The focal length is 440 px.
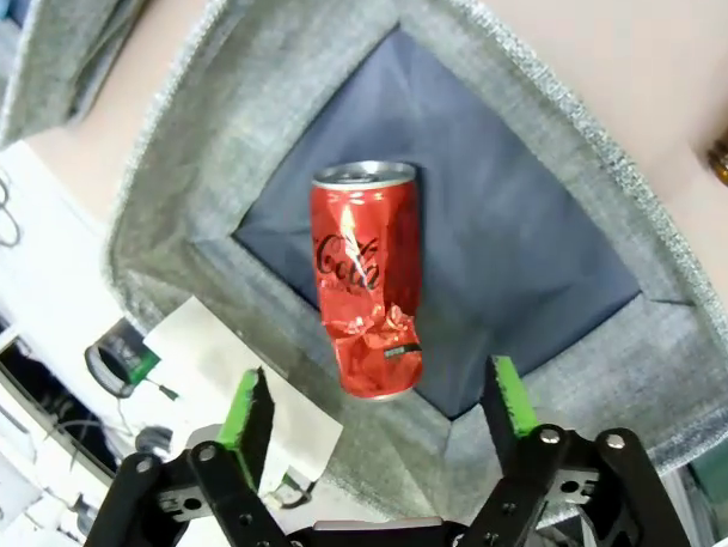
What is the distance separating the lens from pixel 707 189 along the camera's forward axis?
18.1 cm

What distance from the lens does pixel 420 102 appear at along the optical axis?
8.48 inches

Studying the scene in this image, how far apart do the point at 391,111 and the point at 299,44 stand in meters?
0.061

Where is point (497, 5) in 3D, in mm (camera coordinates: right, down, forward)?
(68, -136, 185)

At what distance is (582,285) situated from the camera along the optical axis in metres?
0.229

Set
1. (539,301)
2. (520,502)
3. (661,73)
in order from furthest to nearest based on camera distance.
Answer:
(539,301) → (661,73) → (520,502)

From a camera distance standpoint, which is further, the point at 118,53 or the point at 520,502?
the point at 118,53

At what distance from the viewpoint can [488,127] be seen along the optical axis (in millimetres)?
210

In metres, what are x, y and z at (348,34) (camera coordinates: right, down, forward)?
(-0.007, -0.119, 0.194)

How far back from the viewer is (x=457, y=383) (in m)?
0.286

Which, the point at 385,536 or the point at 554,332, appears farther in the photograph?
the point at 554,332

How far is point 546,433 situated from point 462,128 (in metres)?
0.165

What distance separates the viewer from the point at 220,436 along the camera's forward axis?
107mm

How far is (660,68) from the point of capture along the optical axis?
166 millimetres

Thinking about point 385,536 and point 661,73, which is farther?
point 661,73

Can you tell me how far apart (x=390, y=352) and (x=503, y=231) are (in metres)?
0.091

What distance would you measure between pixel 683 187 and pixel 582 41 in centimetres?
9.4

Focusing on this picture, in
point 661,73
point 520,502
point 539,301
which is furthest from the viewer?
point 539,301

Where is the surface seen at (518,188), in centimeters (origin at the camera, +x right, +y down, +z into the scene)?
(8.2, -4.5, 21.9)

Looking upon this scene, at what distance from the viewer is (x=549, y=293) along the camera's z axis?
238mm

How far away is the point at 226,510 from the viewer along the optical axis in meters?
0.076

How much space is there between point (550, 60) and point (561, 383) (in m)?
0.185

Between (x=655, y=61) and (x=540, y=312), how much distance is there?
158 millimetres
